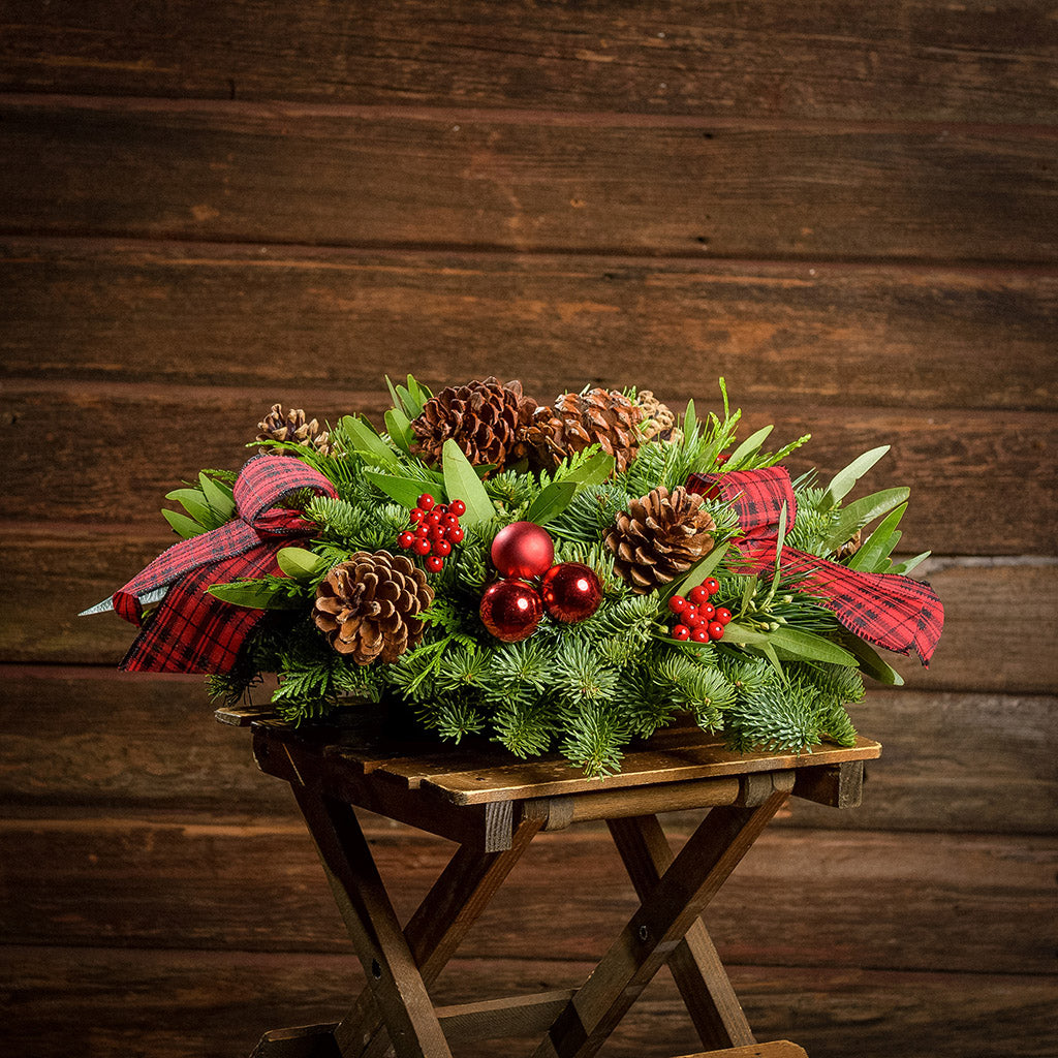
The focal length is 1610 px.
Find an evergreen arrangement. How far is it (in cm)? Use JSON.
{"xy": [554, 573], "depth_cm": 110.8}
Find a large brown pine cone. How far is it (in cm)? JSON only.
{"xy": [475, 423], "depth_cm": 123.9}
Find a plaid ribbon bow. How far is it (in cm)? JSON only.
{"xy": [825, 579], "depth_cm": 117.6}
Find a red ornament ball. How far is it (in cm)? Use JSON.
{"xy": [570, 591], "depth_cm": 110.0}
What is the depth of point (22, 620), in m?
1.765
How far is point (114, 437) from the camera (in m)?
1.767
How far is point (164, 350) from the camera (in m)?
1.773
